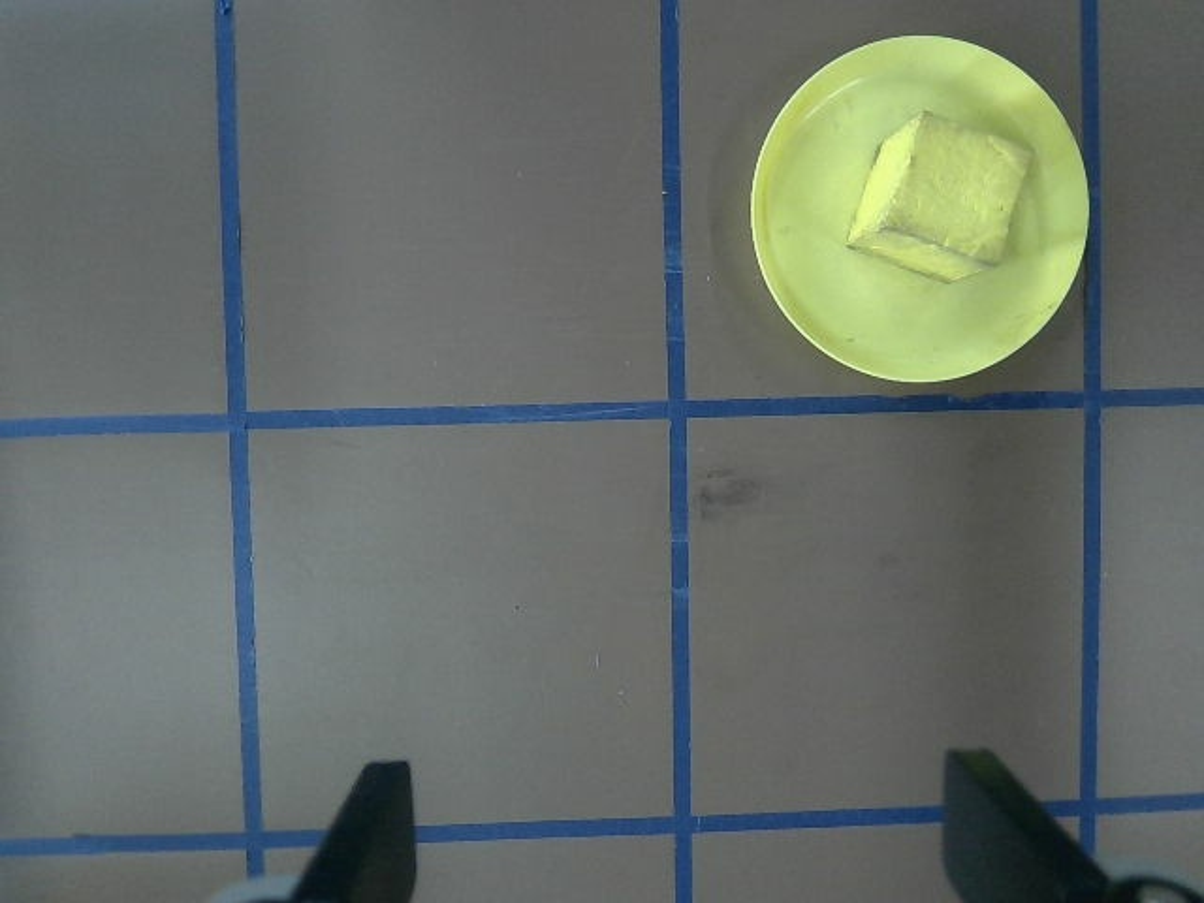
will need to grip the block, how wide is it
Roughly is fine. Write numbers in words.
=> Seventy-seven millimetres
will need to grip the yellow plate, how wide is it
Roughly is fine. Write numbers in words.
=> One hundred eighty-two millimetres
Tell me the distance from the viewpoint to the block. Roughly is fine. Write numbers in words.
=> Four hundred nineteen millimetres
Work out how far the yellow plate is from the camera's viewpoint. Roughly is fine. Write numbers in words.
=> Four hundred eighty-three millimetres
